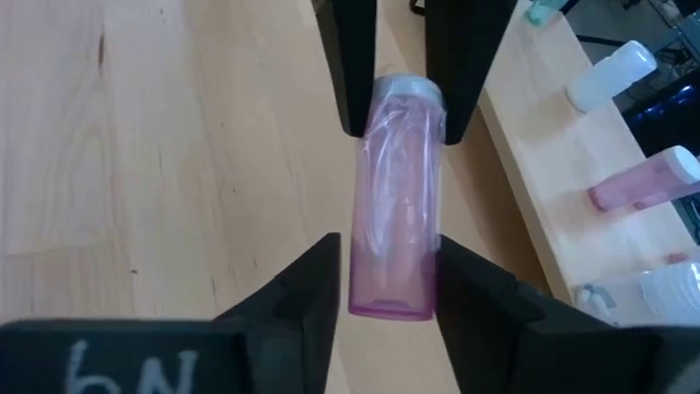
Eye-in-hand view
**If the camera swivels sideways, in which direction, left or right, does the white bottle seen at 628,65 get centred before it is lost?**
right

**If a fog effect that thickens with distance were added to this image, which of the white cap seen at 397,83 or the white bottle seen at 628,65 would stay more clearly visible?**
the white cap

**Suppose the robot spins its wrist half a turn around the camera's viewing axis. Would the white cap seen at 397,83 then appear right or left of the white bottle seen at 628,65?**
right

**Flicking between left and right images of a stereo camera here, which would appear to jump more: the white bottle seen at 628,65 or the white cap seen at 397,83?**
the white cap

